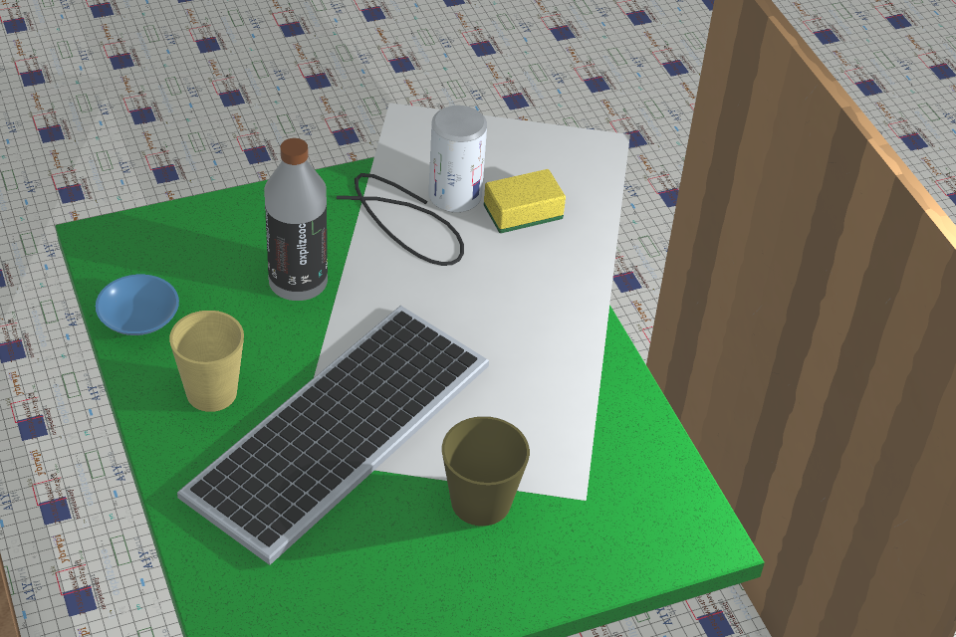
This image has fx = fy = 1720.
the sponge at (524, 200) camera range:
6.8 feet
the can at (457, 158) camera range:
6.7 feet
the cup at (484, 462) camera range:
6.0 feet
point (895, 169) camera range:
6.3 feet
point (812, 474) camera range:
7.5 feet
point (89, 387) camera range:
9.1 feet
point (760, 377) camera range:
7.7 feet
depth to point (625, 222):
10.2 feet
